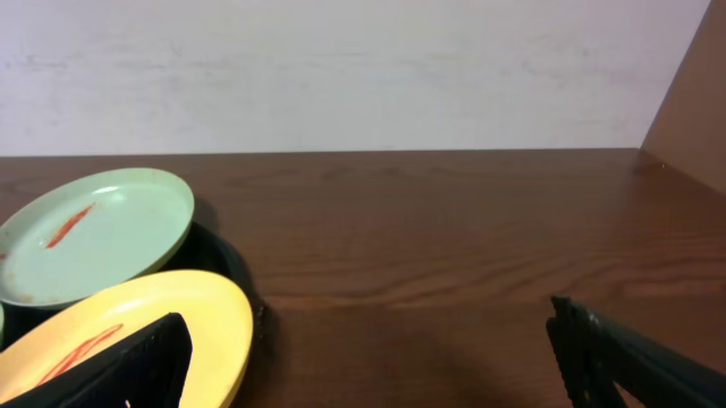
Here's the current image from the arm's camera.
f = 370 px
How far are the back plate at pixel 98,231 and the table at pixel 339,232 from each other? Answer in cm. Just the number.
26.4
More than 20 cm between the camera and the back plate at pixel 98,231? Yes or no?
Yes
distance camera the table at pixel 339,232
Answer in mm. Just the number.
447
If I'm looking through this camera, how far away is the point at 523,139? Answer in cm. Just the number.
65.3
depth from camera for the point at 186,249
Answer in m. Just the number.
0.384
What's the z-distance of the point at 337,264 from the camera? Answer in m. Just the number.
0.393
